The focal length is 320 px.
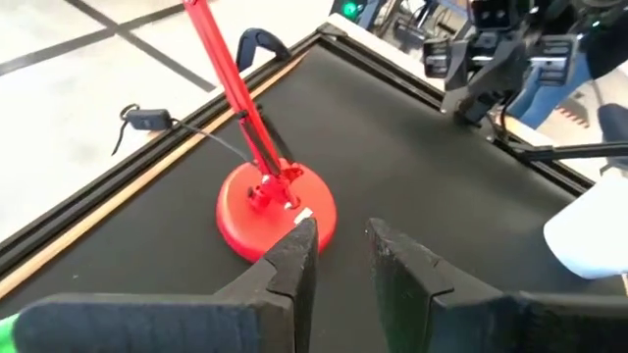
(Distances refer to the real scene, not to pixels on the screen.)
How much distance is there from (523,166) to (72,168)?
1.553m

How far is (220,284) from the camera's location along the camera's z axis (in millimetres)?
337

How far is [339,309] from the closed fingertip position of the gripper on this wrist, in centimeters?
28.3

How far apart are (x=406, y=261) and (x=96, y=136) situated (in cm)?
167.2

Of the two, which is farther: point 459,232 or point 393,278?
point 459,232

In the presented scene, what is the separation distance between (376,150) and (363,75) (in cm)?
22.0

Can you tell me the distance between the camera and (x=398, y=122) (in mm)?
616

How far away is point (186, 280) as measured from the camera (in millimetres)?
329

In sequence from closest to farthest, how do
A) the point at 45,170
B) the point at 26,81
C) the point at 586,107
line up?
the point at 45,170 → the point at 26,81 → the point at 586,107

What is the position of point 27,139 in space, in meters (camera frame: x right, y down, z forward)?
(-1.183, -0.161, 1.290)

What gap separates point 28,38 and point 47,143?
2.455 ft

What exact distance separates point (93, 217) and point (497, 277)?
528mm

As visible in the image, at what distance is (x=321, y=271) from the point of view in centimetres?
38.2

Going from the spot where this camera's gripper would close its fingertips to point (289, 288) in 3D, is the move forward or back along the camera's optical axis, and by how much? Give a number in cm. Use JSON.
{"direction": "back", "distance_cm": 4.9}

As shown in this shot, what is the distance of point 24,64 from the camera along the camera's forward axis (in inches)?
59.63

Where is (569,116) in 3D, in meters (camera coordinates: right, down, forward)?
(2.444, -0.606, 3.029)

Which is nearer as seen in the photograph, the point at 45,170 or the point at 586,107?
the point at 45,170

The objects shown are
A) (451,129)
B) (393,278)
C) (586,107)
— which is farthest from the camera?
(586,107)

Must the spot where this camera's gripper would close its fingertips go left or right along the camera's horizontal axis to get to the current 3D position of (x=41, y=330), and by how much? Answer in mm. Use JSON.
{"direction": "left", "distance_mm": 40}

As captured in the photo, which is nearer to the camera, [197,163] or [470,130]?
[197,163]

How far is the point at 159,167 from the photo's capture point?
39.6 centimetres

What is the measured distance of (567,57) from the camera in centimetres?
35.6

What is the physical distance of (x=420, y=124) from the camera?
63.6 centimetres

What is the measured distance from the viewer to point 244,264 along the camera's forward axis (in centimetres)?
35.9

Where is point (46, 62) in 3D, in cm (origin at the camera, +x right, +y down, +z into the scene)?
(-134.1, -58.1, 156.4)

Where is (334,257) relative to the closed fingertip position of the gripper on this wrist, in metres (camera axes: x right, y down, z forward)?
(0.012, 0.079, 0.289)

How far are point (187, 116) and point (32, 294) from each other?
0.259m
